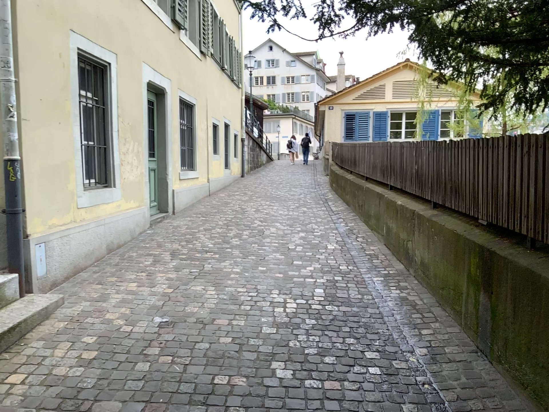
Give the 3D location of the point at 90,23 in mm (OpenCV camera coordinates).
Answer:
(-1953, -1981, 4961)

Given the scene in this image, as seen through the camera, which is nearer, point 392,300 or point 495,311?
point 495,311

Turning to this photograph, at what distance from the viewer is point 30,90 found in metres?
3.70

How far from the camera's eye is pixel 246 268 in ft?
16.0

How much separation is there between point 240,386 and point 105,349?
0.97 metres

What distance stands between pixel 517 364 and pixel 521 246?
66 cm

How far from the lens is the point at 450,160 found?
378cm

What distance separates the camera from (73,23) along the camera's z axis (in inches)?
177

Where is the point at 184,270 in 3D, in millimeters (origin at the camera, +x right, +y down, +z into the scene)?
(-890, 667, 4754)

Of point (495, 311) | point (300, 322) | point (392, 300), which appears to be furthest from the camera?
point (392, 300)

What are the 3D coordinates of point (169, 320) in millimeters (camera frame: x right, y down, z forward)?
(-763, 861, 3467)

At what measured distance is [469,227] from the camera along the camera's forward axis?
3330 mm

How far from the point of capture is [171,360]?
285 centimetres

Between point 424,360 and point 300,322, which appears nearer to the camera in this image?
point 424,360

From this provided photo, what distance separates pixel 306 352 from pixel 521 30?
248cm

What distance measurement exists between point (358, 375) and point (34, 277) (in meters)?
2.71

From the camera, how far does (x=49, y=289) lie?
12.9 ft

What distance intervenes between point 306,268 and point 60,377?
9.35 feet

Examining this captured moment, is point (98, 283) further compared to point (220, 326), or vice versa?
point (98, 283)

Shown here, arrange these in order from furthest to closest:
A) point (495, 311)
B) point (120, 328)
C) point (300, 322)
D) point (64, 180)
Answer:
point (64, 180)
point (300, 322)
point (120, 328)
point (495, 311)

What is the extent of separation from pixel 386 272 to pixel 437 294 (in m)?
0.94

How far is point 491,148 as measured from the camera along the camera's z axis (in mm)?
3010

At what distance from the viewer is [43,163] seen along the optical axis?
12.8 feet
